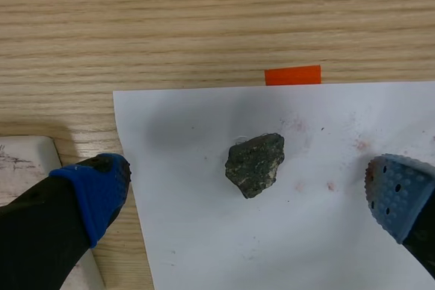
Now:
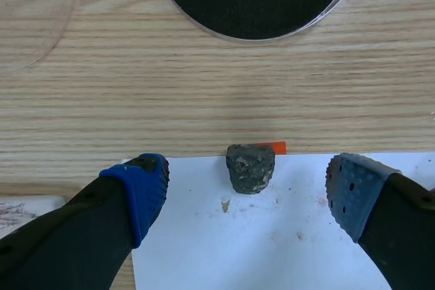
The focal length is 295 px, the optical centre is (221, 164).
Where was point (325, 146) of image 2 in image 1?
[375, 71]
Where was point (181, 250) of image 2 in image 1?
[190, 199]
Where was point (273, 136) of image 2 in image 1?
[304, 58]
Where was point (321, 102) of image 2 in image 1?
[377, 5]
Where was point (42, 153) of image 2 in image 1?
[19, 86]
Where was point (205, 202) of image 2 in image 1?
[216, 144]
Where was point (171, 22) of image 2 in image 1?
out of view
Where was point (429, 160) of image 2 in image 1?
out of view
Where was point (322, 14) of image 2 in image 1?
out of view
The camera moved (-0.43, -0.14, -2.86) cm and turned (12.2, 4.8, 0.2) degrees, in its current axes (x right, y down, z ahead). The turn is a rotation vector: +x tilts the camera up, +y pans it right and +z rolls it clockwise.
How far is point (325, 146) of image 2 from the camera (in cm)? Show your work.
Match in image 1: (375, 71)
Lens distortion: small
Corrected for the turn = (375, 71) rotated by (-12.2, -4.8, -0.2) degrees = (339, 138)
Disparity in x = 339 - 325 = 14 px
Pixels from centre = 339 - 221 = 118 px
Depth = (focal length * move right - pixels from centre * move ahead) / disparity = (295 * (-0.43) - 118 * (-2.86)) / 14 = (-126.85 - (-337.48)) / 14 = 210.63 / 14 = 15.0 cm
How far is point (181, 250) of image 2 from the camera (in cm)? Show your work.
Match in image 1: (190, 199)
Lens distortion: small
Corrected for the turn = (190, 199) rotated by (-12.2, -4.8, -0.2) degrees = (163, 266)
Disparity in x = 163 - 181 = -18 px
Pixels from centre = 163 - 221 = -58 px
Depth = (focal length * move right - pixels from centre * move ahead) / disparity = (295 * (-0.43) - (-58) * (-2.86)) / (-18) = (-126.85 - 165.88) / (-18) = -292.73 / (-18) = 16.3 cm
